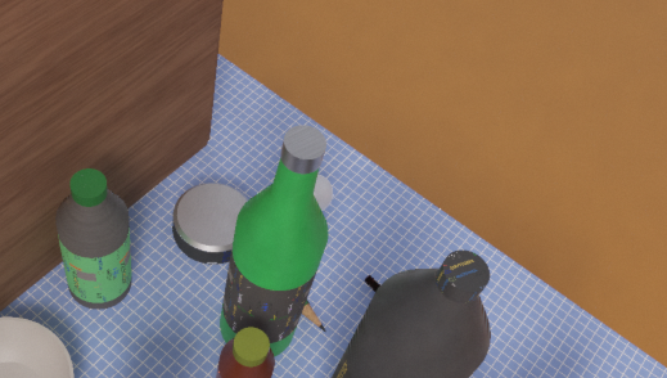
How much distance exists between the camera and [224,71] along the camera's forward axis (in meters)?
0.98

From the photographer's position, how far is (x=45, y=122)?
2.046 ft

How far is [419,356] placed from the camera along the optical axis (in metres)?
0.54

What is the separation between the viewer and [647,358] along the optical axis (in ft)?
2.83

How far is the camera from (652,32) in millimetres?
2195

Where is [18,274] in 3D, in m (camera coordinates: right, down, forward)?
(-0.299, 0.081, 0.736)

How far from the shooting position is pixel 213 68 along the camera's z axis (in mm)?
808

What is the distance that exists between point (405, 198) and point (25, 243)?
42.2cm

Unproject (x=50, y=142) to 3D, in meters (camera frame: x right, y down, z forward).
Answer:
(-0.234, -0.039, 0.646)

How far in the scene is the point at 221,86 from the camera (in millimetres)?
964

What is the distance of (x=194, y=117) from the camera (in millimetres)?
840
